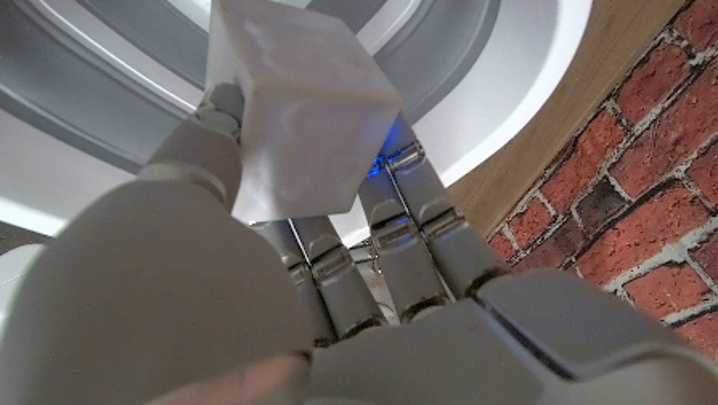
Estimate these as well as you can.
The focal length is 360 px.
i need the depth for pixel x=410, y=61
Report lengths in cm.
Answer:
about 23cm
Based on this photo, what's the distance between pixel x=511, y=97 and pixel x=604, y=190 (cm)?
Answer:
about 46cm
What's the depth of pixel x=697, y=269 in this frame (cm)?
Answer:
about 45cm
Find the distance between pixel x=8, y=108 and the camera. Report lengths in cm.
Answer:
about 15cm
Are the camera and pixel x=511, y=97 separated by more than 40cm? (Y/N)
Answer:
N
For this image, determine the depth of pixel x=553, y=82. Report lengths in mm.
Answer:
about 173mm
